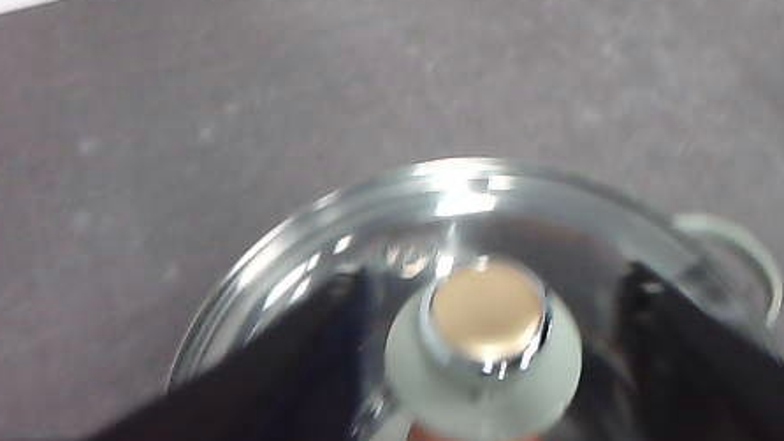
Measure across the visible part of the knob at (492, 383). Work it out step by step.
True span ≈ 7.0 cm
Endpoints: (392, 324), (554, 421)
Apparent span = √((554 - 392)² + (421 - 324)²) = 189 px
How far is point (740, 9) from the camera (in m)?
0.717
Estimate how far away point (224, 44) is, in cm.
65.8
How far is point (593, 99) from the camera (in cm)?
62.7
